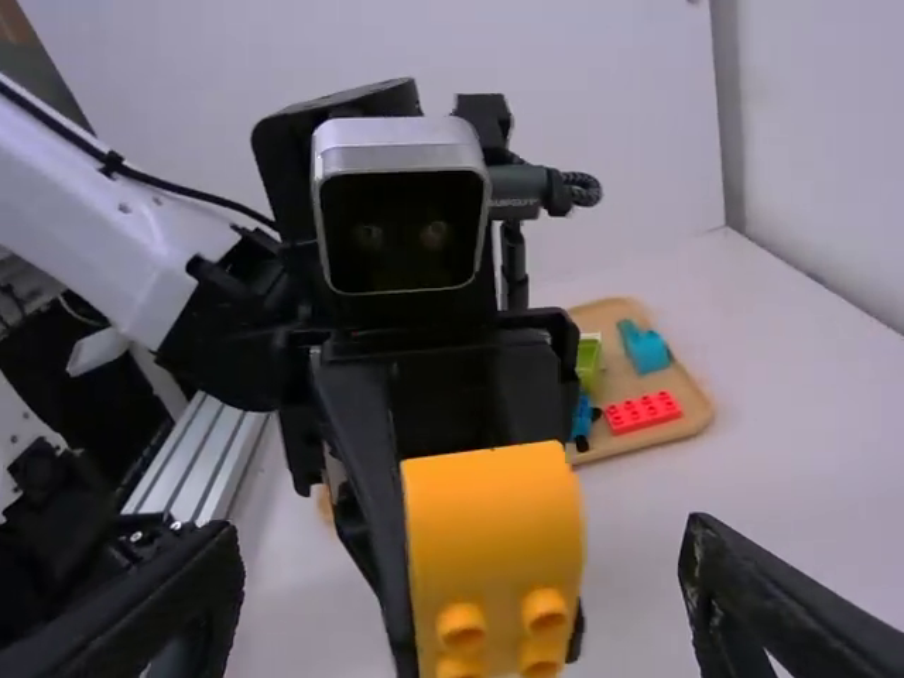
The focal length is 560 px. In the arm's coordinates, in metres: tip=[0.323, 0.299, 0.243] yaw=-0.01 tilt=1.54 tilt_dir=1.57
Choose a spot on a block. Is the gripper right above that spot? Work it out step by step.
Block: at (496, 544)
Spot straight below the gripper: (457, 548)
Error right in the picture ≈ 0.006 m
Error up in the picture ≈ 0.001 m
Picture right, in the arm's axes = (cos(yaw), sin(yaw)) = (cos(-0.01), sin(-0.01)) = (1.000, -0.010)
Picture up, in the arm's axes = (-sin(yaw), cos(yaw)) = (0.010, 1.000)
Move = error right × picture right + error up × picture up = 0.006 × (1.000, -0.010) + 0.001 × (0.010, 1.000) = (0.006, 0.001) m
Goal = tip + move = (0.323, 0.299) + (0.006, 0.001) = (0.329, 0.300) m
Length of the move = √(0.006² + 0.001²) = 0.006 m
Lined up (within 0.02 m)? 0.006 < 0.02, so yes
